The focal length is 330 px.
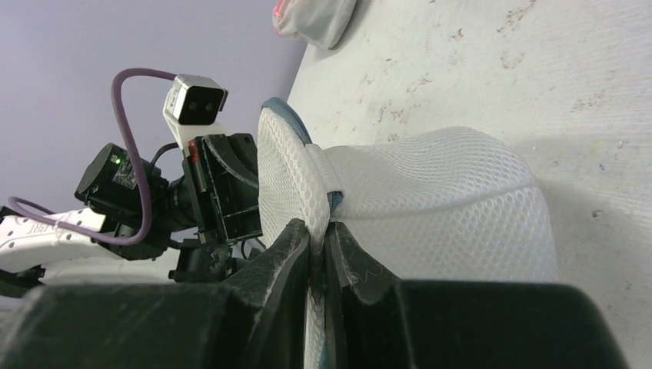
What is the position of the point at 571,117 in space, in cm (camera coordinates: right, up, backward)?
(18.1, 4.9, -24.0)

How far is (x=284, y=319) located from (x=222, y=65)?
821 millimetres

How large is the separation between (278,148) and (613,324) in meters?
0.209

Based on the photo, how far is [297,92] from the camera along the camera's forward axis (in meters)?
0.784

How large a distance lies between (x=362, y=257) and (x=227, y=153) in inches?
9.18

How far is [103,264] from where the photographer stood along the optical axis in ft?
1.573

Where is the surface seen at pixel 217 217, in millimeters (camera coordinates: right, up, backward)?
(-96, -30, -302)

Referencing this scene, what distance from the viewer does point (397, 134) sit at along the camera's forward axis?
0.411m

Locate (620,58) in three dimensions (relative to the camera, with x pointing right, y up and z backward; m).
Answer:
(0.203, 0.086, -0.225)

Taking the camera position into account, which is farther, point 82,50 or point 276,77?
point 276,77

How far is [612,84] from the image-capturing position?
22.5 centimetres

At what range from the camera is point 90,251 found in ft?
1.342

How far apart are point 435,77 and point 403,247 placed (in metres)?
0.290

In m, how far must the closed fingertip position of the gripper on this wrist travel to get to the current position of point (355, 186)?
0.030

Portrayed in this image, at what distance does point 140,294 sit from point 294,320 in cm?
6.5

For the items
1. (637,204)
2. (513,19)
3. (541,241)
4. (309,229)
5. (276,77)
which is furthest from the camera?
(276,77)

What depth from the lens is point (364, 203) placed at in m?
0.157

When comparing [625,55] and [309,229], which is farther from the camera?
[625,55]

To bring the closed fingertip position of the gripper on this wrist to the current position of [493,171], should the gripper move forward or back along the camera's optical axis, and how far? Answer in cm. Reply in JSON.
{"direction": "forward", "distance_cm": 2.4}

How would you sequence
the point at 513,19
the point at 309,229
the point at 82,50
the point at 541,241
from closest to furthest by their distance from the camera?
1. the point at 309,229
2. the point at 541,241
3. the point at 513,19
4. the point at 82,50

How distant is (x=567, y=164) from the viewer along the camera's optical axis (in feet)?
0.762

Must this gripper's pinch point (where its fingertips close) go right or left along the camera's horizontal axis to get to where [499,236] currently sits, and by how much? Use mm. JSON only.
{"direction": "right", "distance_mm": 88}

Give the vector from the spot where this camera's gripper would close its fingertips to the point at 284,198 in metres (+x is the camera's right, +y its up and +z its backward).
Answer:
(-0.016, 0.011, -0.014)

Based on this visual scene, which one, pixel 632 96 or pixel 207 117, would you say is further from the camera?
pixel 207 117

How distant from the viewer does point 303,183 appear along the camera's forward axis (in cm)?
13.3

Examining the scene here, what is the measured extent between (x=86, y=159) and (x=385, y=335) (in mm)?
839

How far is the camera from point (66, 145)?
68.3 centimetres
